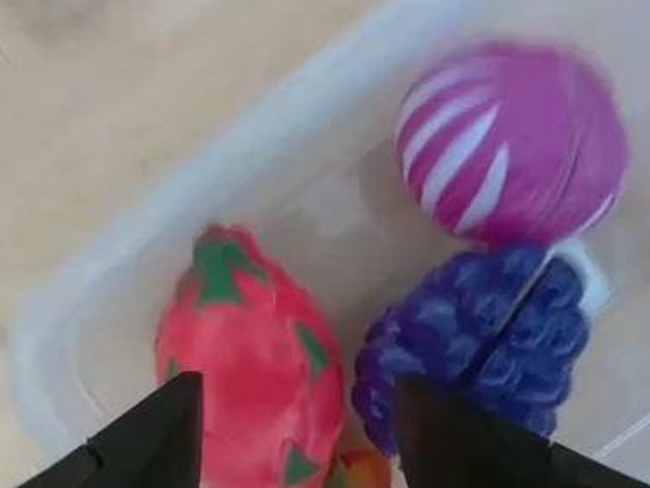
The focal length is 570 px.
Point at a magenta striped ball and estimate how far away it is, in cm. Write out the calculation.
Location: (513, 138)
Edges: (509, 42), (516, 240)
Apparent size = sqrt((516 - 509)^2 + (240 - 42)^2) = 198 px
Actual size: about 4.3 cm
Distance = focal length * actual size / apparent size = 570 * 4.3 / 198 = 12.4 cm
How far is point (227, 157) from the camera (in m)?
0.164
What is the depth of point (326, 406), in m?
0.130
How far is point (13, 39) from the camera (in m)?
0.159
